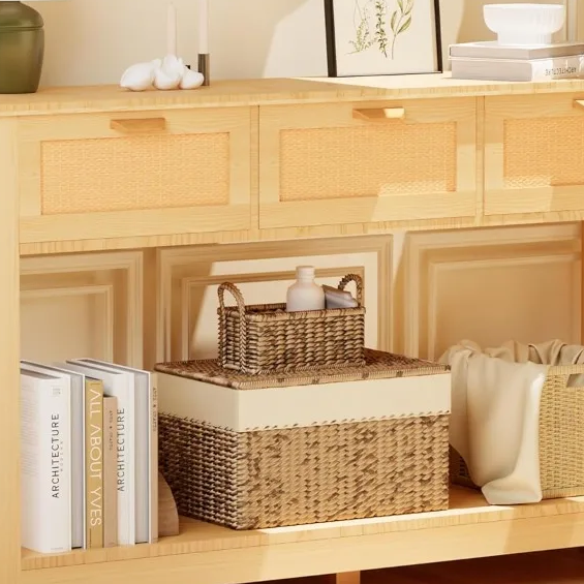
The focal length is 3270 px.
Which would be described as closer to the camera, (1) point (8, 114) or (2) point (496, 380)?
(1) point (8, 114)

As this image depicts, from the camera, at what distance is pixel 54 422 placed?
5756 millimetres

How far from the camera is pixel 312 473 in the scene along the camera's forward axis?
612cm

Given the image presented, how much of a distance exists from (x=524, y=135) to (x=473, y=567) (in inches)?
39.7

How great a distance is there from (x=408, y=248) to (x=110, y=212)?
138 centimetres

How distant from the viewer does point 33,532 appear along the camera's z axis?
5.80 m

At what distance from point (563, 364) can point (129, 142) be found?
1411mm

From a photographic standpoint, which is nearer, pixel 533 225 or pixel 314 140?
pixel 314 140

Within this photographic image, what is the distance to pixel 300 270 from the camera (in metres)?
6.28

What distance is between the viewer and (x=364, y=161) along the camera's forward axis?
19.8 feet

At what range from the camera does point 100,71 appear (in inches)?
252

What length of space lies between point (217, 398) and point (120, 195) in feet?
1.76

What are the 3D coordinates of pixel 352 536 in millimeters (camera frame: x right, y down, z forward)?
(114, 459, 6152)

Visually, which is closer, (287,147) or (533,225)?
(287,147)

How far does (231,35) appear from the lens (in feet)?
21.7

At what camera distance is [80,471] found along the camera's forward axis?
580 cm

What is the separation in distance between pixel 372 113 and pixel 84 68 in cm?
67

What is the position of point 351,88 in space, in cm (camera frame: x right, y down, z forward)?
(11, -37, 600)

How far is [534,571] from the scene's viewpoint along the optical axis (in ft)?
22.2

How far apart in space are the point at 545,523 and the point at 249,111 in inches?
44.7

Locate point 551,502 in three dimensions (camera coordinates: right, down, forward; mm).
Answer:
(512, 416, 6473)
